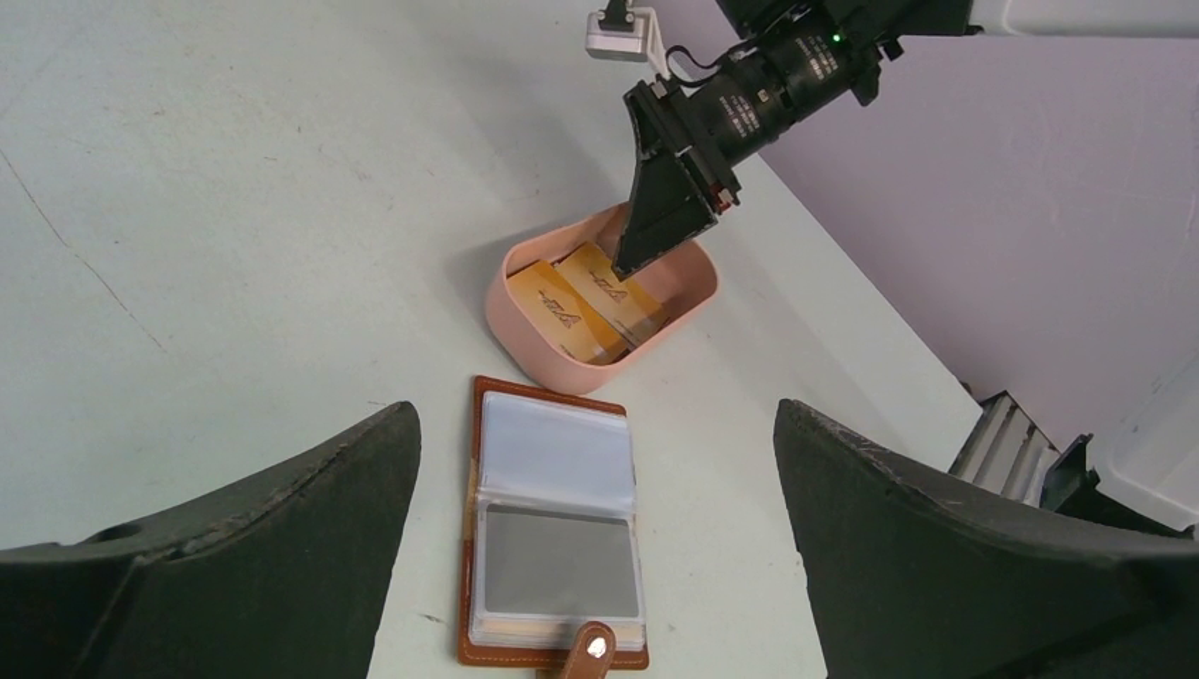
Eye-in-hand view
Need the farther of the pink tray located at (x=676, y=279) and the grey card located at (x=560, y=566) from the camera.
The pink tray is deeper.

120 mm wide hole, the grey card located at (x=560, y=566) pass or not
Yes.

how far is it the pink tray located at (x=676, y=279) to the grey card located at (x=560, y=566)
About 25.0 cm apart.

